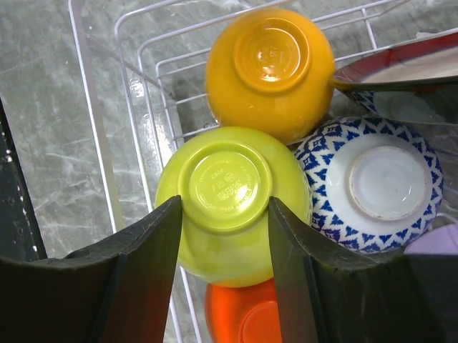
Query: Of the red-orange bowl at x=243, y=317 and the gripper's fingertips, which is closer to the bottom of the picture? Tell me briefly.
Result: The red-orange bowl at x=243, y=317 is nearer the bottom of the picture than the gripper's fingertips.
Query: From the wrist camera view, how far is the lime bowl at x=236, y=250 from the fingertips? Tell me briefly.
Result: 2.6 centimeters in a straight line.
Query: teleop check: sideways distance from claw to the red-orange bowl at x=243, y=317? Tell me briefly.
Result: Close to 1.2 centimeters right.
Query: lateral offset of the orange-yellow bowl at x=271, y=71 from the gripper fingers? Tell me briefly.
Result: Close to 2.9 centimeters right.
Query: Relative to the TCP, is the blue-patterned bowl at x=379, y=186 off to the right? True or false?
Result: true
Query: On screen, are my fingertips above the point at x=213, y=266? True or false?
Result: True.
